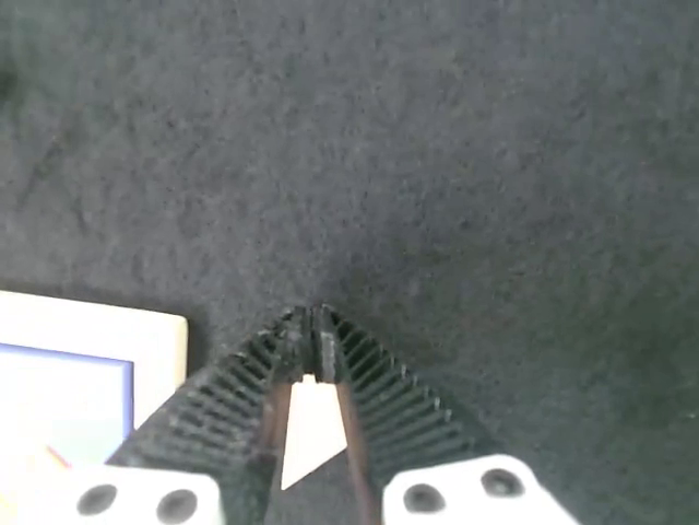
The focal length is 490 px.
Q1. Which of pixel (x=615, y=35) and pixel (x=138, y=444) is at the front, depth-wise? Reply in plain English.
A1. Going with pixel (x=138, y=444).

Q2. What's the as-the-crow-flies distance from pixel (x=318, y=154) to pixel (x=276, y=177), in inches? Reply in plain English.
A2. Looks like 0.5 inches.

Q3. Checking: how far is pixel (x=72, y=50) from my camera right now, in inches? Reply in plain English.
A3. Pixel (x=72, y=50) sits about 4.5 inches away.

Q4. distance camera pixel (x=276, y=177)
(Unit: inches) Reply in plain English.
A4. 4.7 inches.

